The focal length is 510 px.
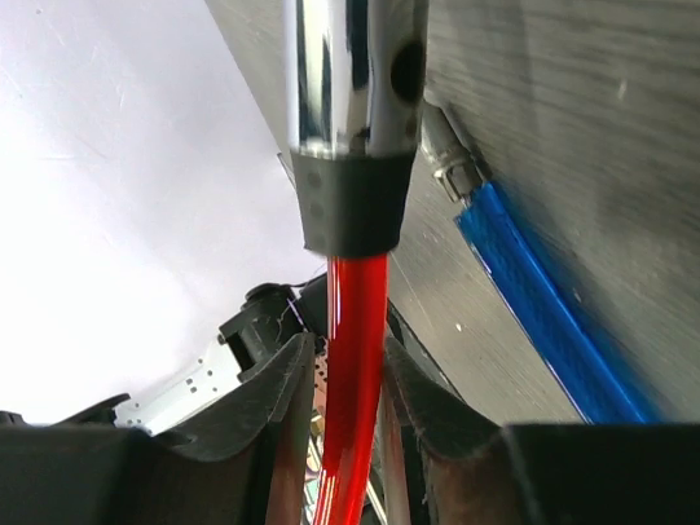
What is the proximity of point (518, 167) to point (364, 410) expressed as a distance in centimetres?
6.7

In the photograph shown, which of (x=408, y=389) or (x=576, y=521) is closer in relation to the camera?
(x=576, y=521)

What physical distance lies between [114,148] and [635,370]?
2.359 ft

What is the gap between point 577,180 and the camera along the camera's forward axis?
0.09 meters

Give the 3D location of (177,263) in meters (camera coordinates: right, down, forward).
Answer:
(-0.276, 0.001, 0.815)

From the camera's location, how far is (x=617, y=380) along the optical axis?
0.12 metres

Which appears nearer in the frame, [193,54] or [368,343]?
[368,343]

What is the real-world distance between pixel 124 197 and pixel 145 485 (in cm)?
76.7

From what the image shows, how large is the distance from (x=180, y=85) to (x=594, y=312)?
67.9 cm

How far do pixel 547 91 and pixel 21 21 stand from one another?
69.2cm

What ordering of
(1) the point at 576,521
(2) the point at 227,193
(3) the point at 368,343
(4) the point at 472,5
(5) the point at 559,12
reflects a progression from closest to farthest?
1. (1) the point at 576,521
2. (5) the point at 559,12
3. (4) the point at 472,5
4. (3) the point at 368,343
5. (2) the point at 227,193

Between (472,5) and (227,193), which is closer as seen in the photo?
(472,5)

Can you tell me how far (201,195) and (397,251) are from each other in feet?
1.79

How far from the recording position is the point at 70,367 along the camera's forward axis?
842 mm

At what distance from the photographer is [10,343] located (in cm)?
78.4

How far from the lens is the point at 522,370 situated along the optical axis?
0.614ft

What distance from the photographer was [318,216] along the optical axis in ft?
0.34

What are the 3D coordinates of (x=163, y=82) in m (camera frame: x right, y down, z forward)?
(-0.244, -0.236, 0.671)

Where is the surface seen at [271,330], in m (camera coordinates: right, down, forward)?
(-0.079, 0.068, 0.509)

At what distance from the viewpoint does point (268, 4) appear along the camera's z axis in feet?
0.89

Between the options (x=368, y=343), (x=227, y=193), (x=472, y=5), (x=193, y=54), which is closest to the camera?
(x=472, y=5)

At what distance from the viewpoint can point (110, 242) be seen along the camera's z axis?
29.83 inches

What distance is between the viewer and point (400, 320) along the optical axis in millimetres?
446
